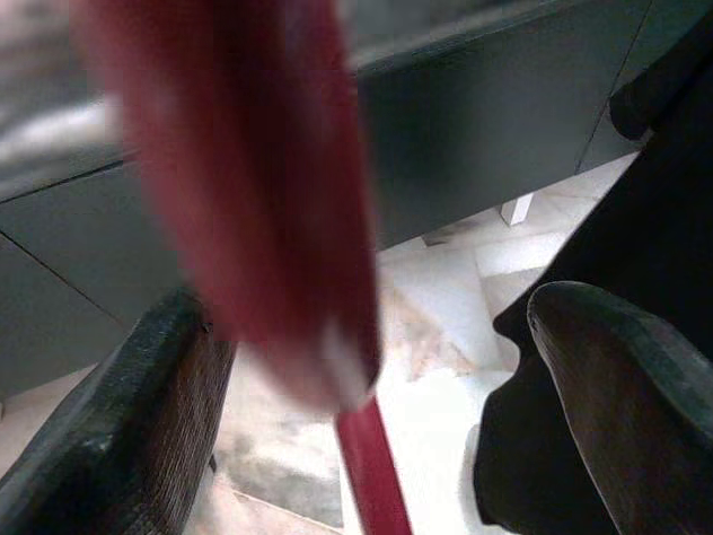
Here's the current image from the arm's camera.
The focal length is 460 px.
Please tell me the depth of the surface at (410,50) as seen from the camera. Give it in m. 0.432
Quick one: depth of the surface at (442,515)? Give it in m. 0.720
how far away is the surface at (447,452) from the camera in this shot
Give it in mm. 767
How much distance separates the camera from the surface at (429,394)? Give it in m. 0.817
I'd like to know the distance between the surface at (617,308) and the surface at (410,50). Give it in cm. 41.5
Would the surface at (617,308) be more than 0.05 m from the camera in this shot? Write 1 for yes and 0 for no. 1
